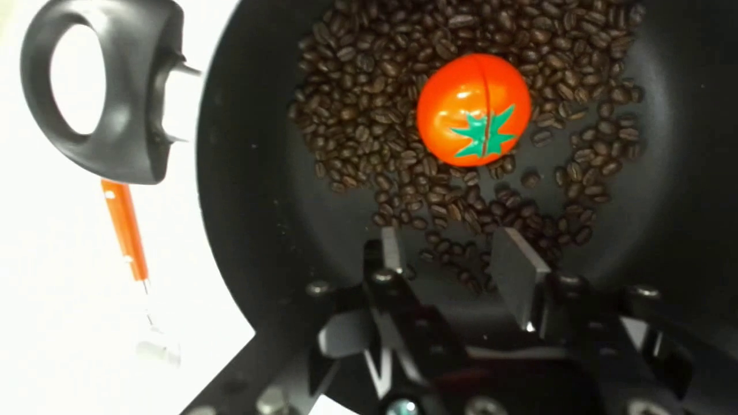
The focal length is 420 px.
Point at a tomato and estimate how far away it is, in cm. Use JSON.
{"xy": [475, 97], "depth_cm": 20.9}
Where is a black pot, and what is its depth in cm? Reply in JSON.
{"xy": [288, 234], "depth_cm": 26.7}
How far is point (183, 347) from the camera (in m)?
0.351
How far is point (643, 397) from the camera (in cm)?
7.5
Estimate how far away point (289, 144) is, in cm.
26.6
